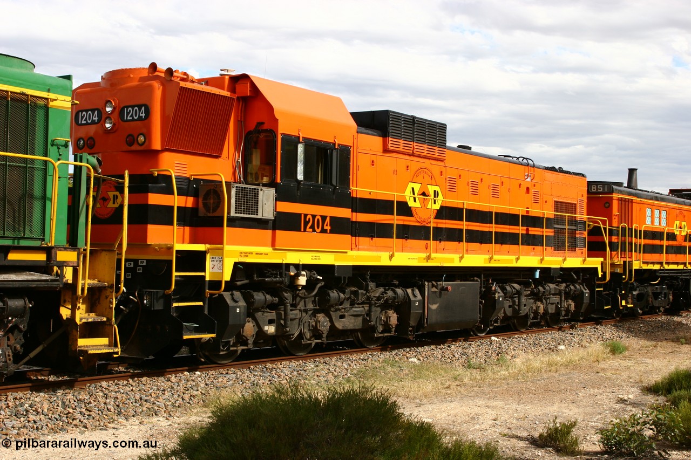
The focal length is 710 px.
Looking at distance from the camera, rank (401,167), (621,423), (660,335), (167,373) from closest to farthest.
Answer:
(621,423)
(167,373)
(401,167)
(660,335)

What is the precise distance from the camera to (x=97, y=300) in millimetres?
8422

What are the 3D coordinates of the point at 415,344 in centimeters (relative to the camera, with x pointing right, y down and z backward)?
(134, 218, -1344)

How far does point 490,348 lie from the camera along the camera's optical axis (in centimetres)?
1348

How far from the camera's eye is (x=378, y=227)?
41.4 ft

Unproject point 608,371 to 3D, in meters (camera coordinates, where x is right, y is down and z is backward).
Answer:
(4.13, 2.23, -11.12)

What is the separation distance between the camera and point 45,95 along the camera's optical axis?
8117mm

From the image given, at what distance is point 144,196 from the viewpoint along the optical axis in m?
9.46

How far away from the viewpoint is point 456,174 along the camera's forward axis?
14.6 meters

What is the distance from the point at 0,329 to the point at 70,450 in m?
1.87

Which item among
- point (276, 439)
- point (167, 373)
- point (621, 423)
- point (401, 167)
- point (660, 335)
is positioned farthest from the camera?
point (660, 335)

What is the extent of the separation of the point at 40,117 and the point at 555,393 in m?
7.15

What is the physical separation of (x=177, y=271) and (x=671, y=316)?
17.2 m

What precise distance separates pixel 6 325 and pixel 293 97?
5.40 metres

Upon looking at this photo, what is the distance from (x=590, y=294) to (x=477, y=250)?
566 cm

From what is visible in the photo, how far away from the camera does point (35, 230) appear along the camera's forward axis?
25.7 ft

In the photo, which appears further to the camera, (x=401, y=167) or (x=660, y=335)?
(x=660, y=335)

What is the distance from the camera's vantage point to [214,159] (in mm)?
10250

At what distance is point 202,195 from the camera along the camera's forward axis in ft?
32.6

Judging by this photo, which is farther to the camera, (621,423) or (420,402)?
(420,402)

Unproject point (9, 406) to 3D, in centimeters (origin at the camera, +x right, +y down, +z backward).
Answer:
(-345, 182, -725)

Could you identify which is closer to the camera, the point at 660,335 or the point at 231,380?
the point at 231,380

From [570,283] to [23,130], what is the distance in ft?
46.5
